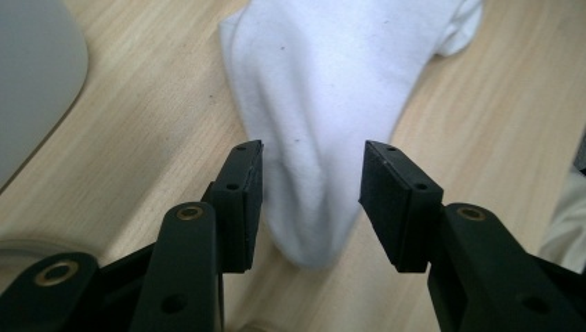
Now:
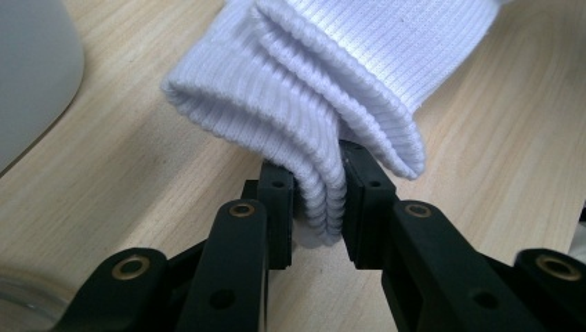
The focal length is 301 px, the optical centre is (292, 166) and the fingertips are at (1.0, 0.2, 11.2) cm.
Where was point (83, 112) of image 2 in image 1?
[92, 99]
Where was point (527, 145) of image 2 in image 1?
[516, 99]
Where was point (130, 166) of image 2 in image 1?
[137, 144]
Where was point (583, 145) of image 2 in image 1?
[577, 95]
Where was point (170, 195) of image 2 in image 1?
[175, 167]
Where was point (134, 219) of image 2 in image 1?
[145, 190]
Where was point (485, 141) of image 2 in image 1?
[473, 98]
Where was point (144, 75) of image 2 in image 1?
[142, 61]
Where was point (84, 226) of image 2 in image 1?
[103, 198]
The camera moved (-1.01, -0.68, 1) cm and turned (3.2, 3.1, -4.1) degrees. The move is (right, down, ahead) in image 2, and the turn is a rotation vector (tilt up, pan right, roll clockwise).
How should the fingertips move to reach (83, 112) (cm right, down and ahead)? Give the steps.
Same point in image 1: (92, 99)
Lens distortion: small
Corrected for the turn = (92, 99) rotated by (-3.2, -3.1, 4.1) degrees = (75, 99)
Disparity in y = 99 − 112 = -13 px
Pixels from centre = 99 − 166 = -67 px
Depth = (focal length × move down − pixels from centre × move ahead) ÷ disparity = (301 × (-0.68) − (-67) × 1) ÷ (-13) = (-204.68 − (-67)) ÷ (-13) = -137.68 ÷ (-13) = 10.6 cm
Right of the camera = (x − centre x) × depth ÷ focal length = (83 − 292) × 10.6 ÷ 301 = -7.4 cm
Down from the camera = (y − centre y) × depth ÷ focal length = (112 − 166) × 10.6 ÷ 301 = -1.9 cm
Offset = (right, down, depth) − fingertips = (-7.4, -1.9, 10.6) − (1.0, 0.2, 11.2) = (-8.4, -2.1, -0.6) cm
Would the fingertips close on that exact spot? no
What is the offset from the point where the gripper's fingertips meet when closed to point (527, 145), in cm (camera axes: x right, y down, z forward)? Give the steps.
Same point in image 1: (516, 99)
Lens distortion: small
Corrected for the turn = (516, 99) rotated by (-3.2, -3.1, 4.1) degrees = (493, 133)
Disparity in x = 493 − 527 = -34 px
Pixels from centre = 493 − 292 = 201 px
Depth = (focal length × move right − pixels from centre × move ahead) ÷ disparity = (301 × (-1.01) − 201 × 1) ÷ (-34) = (-304.01 − 201) ÷ (-34) = -505.01 ÷ (-34) = 14.9 cm
Right of the camera = (x − centre x) × depth ÷ focal length = (527 − 292) × 14.9 ÷ 301 = 11.6 cm
Down from the camera = (y − centre y) × depth ÷ focal length = (145 − 166) × 14.9 ÷ 301 = -1.0 cm
Offset = (right, down, depth) − fingertips = (11.6, -1.0, 14.9) − (1.0, 0.2, 11.2) = (10.6, -1.2, 3.7) cm
Would the fingertips close on that exact spot? no
